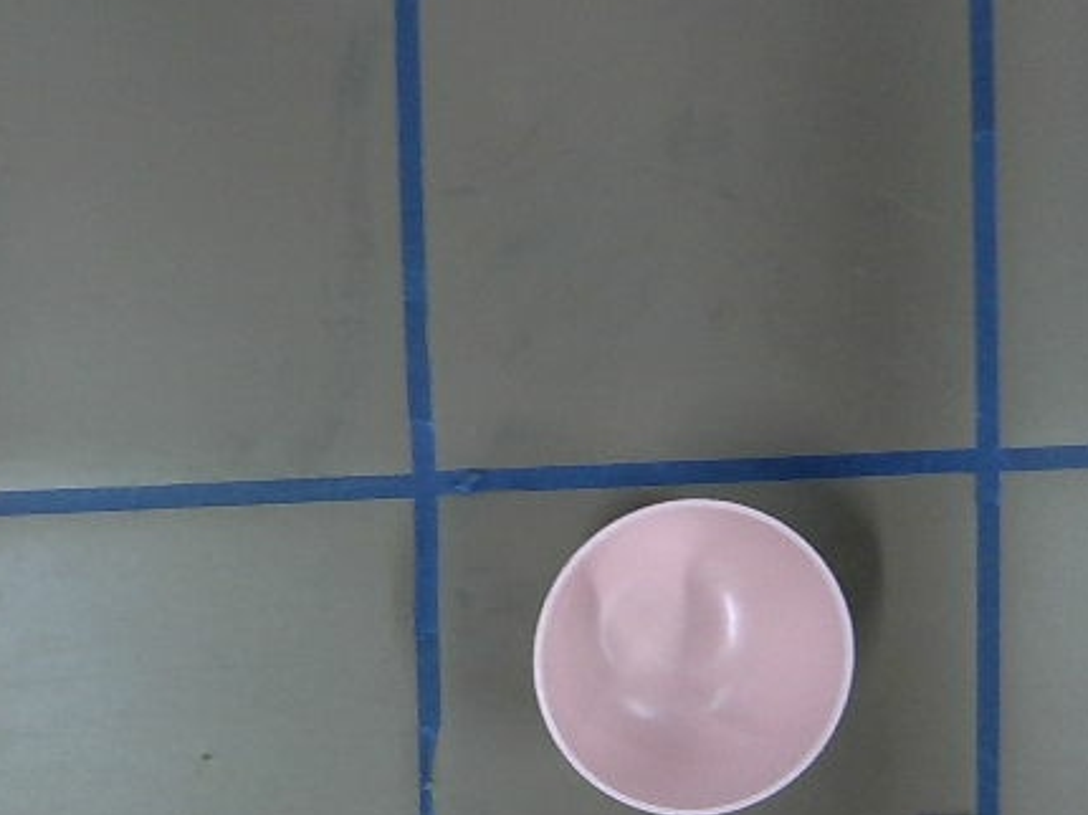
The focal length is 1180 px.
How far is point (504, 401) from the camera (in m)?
0.485
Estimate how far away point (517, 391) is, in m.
0.485
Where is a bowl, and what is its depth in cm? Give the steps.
Location: (694, 639)
Endpoints: (535, 658), (851, 658)
Apparent size = 851 - 535 = 316 px
Actual size ≈ 12.4 cm
Depth = focal length × actual size / apparent size = 1180 × 12.4 / 316 = 46.3 cm
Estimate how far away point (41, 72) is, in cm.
46.9
